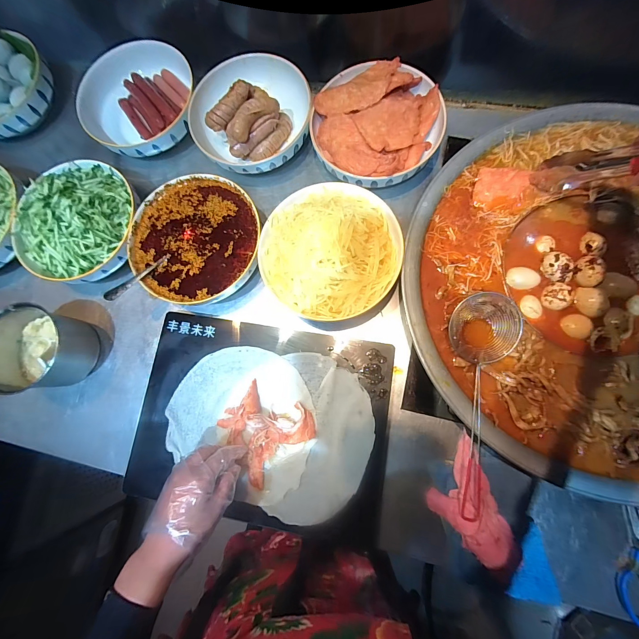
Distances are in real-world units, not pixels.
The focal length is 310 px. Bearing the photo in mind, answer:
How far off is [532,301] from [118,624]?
0.623 meters

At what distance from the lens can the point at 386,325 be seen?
23.36 inches

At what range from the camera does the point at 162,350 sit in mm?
523

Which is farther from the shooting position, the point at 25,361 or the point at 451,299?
the point at 25,361

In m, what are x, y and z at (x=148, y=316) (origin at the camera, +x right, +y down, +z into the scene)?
(-0.315, -0.005, 0.563)

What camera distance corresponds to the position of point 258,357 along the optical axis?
0.507 meters

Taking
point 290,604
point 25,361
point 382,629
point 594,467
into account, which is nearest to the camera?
point 382,629

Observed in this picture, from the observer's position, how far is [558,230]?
0.474m

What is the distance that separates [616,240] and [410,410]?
39.5cm

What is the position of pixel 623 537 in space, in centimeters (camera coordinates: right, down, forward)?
(42.8, 30.8, 43.6)

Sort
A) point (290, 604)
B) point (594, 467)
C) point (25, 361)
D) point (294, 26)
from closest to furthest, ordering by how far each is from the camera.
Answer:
point (290, 604), point (594, 467), point (25, 361), point (294, 26)

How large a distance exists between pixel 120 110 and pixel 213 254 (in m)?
0.416

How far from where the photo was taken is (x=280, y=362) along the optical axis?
49.8cm

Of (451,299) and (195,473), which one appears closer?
(195,473)

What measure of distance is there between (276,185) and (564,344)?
54.8 centimetres

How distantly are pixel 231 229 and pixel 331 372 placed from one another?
29.2 cm

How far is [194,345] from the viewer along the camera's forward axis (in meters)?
0.517

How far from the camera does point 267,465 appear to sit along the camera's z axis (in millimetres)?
467

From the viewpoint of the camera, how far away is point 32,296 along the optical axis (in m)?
0.594

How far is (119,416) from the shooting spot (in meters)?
0.536

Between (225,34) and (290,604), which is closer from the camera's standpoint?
(290,604)

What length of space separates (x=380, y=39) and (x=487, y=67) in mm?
254

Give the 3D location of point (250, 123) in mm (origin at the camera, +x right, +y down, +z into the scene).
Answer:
(-119, -339, 528)
